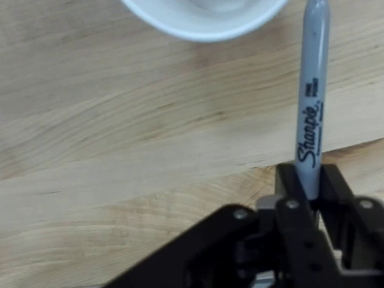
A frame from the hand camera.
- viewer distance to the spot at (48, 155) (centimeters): 31
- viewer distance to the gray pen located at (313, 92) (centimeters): 15
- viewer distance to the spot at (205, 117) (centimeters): 28
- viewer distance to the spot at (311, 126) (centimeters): 15
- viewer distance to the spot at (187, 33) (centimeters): 16
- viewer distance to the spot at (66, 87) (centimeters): 29
